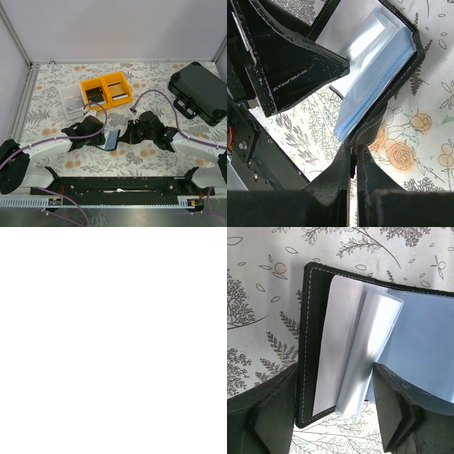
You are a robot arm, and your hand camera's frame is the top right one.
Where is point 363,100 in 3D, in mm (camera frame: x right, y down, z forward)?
(17, -9, 176)

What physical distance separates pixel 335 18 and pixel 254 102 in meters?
0.12

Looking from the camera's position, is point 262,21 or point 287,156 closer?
point 262,21

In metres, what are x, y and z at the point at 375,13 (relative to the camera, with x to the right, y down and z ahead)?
(0.032, -0.090, 0.213)

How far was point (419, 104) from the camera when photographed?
208 mm

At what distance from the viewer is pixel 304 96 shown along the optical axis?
0.667ft

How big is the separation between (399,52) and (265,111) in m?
0.11

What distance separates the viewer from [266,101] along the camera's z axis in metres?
0.18

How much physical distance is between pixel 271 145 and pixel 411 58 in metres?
0.27

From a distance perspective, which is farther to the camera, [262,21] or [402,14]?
[402,14]

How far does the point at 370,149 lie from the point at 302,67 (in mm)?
110

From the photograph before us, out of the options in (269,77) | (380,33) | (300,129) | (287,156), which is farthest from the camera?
(287,156)

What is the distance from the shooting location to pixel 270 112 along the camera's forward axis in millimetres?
188

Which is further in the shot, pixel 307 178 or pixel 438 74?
pixel 307 178

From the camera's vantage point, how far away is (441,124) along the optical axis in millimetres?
196

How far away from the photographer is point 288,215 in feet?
0.10

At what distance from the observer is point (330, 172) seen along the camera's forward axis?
3.76 inches

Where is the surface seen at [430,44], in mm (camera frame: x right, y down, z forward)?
(77, -59, 198)

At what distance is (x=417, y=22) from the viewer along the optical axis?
8.02 inches

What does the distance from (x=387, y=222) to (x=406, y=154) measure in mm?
199

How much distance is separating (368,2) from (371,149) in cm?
14.3

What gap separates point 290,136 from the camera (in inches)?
13.09

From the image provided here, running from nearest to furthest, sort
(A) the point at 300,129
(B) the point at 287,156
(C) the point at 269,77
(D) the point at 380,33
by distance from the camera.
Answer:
(C) the point at 269,77
(D) the point at 380,33
(A) the point at 300,129
(B) the point at 287,156
